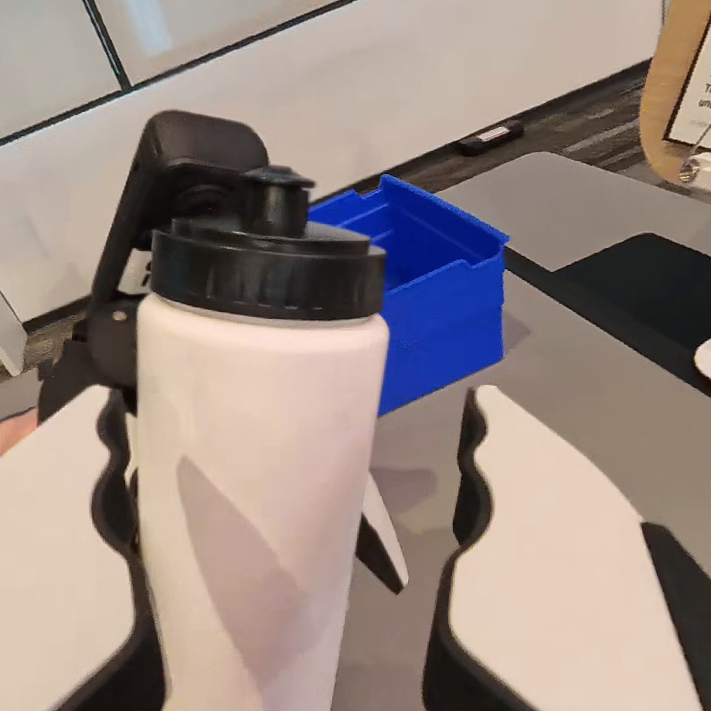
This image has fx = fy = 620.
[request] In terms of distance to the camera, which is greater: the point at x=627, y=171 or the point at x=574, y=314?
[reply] the point at x=627, y=171
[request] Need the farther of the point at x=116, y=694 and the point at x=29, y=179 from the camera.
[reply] the point at x=29, y=179
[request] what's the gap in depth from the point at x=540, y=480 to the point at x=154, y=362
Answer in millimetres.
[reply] approximately 60 millimeters
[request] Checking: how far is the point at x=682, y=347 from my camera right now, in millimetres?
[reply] approximately 460 millimeters
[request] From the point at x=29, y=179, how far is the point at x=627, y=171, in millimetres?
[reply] approximately 2376 millimeters
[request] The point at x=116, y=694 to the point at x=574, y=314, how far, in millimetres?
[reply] approximately 509 millimeters
